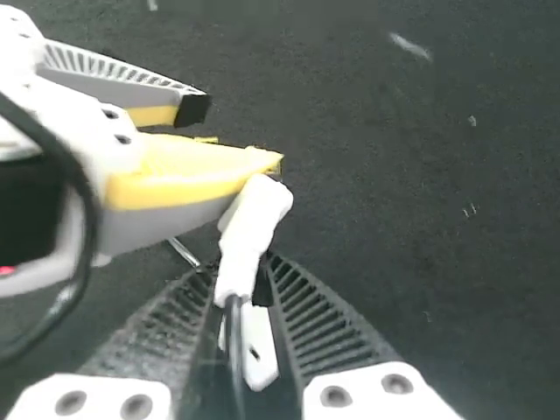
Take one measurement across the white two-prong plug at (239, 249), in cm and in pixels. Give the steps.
True size: about 3.7 cm
Edges: (215, 303), (271, 178)
Apparent size = sqrt((271 - 215)^2 + (303 - 178)^2) = 137 px
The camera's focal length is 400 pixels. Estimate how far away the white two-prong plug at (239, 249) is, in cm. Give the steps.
Depth = focal length * true size / apparent size = 400 * 3.7 / 137 = 10.8 cm
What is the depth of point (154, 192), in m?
0.091
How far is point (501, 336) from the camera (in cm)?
18.1
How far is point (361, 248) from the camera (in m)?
0.206
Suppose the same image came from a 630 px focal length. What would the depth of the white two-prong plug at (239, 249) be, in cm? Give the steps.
Depth = focal length * true size / apparent size = 630 * 3.7 / 137 = 17.0 cm
